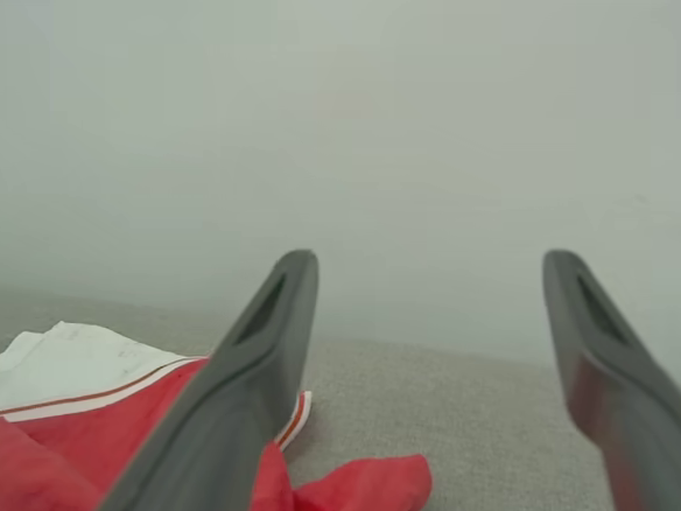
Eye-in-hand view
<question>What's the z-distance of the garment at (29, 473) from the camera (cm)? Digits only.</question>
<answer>26.1</answer>
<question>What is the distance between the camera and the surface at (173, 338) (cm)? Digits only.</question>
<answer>46.4</answer>
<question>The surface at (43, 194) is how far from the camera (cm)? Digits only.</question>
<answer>74.0</answer>
